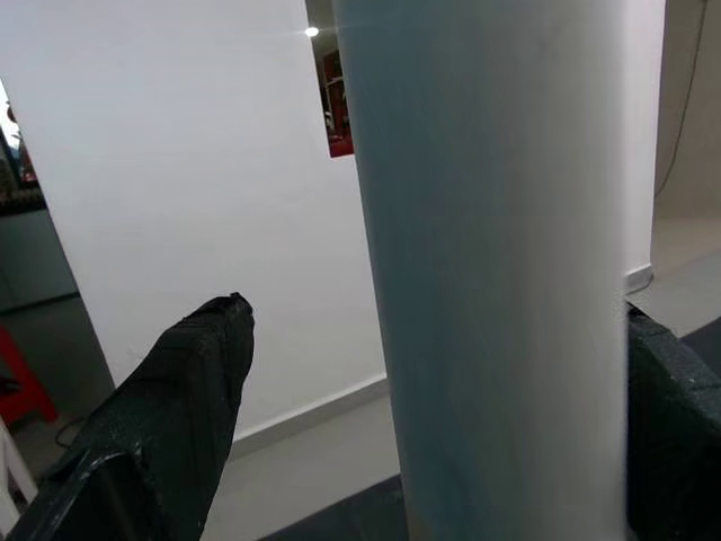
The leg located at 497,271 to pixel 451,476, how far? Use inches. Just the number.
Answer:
1.3
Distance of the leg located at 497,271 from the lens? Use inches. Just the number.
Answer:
2.3
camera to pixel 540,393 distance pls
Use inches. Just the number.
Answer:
2.5
